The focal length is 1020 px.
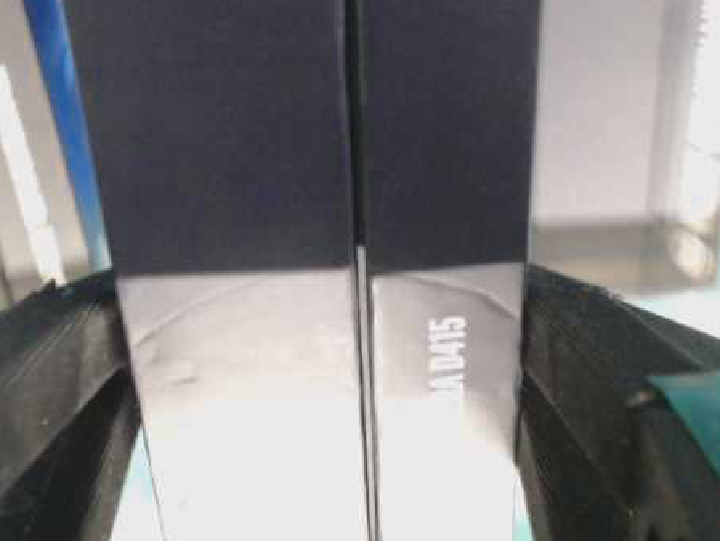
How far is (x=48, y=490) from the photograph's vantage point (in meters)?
0.13

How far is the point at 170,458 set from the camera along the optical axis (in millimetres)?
132

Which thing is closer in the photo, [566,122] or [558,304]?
[558,304]

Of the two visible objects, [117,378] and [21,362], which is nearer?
[21,362]

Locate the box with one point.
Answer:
(302, 103)

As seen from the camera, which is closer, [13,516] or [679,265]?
[13,516]

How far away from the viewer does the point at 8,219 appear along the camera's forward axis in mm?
238

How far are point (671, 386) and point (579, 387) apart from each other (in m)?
0.02

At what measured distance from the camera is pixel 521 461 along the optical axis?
0.15 m

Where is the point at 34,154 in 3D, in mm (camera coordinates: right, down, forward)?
(-74, -26, 230)

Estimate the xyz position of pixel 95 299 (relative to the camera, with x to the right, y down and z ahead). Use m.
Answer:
(-0.035, 0.004, 0.133)

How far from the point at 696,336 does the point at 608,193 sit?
141 mm

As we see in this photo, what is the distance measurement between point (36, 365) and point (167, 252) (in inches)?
0.75

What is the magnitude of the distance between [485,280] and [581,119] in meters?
0.13

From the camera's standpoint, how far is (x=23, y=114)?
0.22m

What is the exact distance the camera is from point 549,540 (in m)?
0.14

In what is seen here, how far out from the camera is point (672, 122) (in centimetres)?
24.6

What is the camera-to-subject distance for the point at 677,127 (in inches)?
9.71
